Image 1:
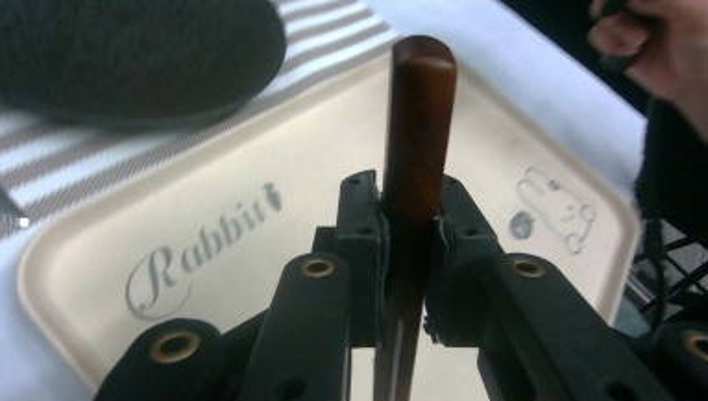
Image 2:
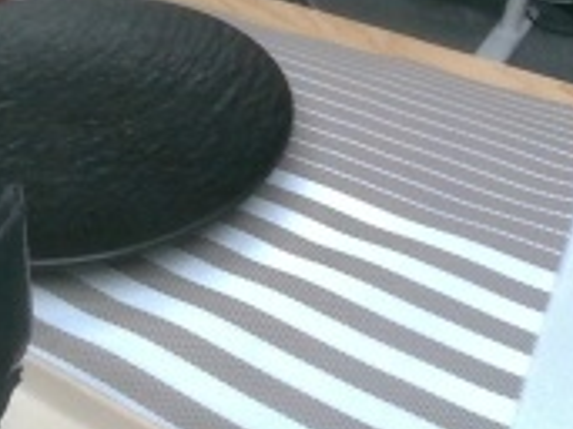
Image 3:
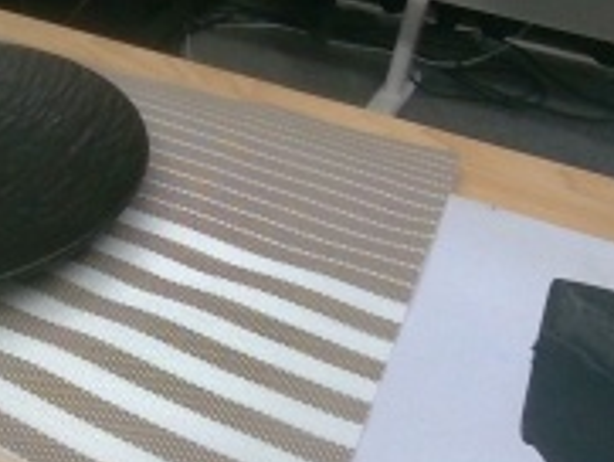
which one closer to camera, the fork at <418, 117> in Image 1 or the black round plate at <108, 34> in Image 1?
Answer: fork
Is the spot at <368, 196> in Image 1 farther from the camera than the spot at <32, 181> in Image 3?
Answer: Nope
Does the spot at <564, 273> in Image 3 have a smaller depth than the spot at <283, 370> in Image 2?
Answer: Nope
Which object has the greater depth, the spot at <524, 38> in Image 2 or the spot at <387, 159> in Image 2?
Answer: spot at <524, 38> in Image 2
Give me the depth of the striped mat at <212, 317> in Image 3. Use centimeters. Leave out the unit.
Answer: 28.8
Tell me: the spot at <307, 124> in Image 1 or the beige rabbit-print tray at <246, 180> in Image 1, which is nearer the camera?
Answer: beige rabbit-print tray at <246, 180> in Image 1
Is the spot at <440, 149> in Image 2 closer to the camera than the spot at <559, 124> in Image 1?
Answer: Yep
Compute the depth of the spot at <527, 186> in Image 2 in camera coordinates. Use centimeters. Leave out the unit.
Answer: 34.7
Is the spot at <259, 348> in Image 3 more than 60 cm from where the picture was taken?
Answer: Nope
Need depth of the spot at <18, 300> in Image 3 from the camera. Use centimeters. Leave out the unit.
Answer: 27.6
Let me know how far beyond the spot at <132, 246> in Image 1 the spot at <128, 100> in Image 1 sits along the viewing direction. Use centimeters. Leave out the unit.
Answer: 3.3
